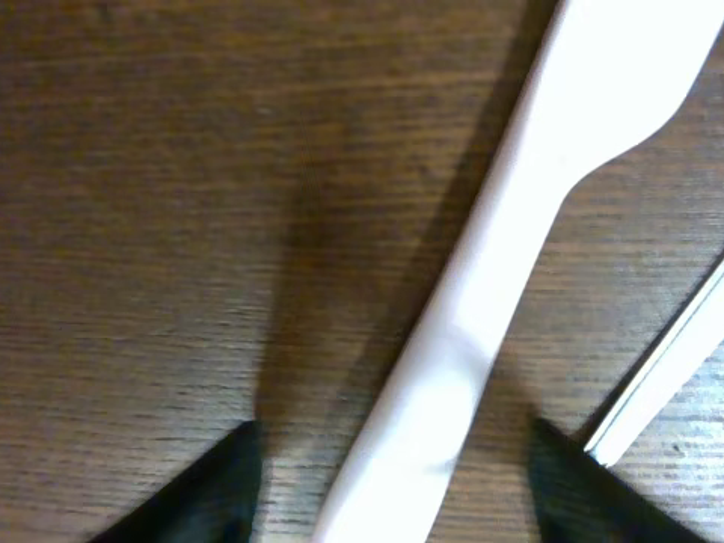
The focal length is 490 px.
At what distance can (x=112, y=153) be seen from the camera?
86mm

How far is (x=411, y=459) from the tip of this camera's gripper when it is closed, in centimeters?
0.7

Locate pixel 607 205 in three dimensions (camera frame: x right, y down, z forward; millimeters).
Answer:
(41, -11, 79)

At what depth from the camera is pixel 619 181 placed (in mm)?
78

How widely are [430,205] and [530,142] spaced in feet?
0.062

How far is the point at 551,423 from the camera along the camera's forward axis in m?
0.087

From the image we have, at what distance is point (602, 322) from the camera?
0.086 meters

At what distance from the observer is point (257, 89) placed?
0.080 metres

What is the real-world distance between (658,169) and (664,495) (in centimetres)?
6.9

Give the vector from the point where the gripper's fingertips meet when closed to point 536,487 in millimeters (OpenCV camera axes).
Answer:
(25, 4, -11)

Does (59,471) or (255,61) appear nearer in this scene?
(255,61)

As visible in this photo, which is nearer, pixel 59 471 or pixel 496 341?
pixel 496 341

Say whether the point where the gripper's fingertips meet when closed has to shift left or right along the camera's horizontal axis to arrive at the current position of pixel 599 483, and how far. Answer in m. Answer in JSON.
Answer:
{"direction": "right", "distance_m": 0.026}

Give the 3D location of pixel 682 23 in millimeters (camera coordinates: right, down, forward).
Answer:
(48, -37, 69)

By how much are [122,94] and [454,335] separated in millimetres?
69

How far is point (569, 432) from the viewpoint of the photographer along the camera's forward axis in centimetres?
9.4

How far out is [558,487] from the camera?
2.85 inches

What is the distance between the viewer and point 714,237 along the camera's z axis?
0.260ft

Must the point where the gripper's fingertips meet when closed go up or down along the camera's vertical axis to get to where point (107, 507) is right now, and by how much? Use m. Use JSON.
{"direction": "down", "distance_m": 0.018}

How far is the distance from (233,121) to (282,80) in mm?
11

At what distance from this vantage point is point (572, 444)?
3.03 inches

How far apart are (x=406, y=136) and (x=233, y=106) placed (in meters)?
0.029

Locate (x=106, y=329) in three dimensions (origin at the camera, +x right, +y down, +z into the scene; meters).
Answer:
(-0.049, 0.011, 0.097)

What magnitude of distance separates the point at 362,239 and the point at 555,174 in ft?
0.112
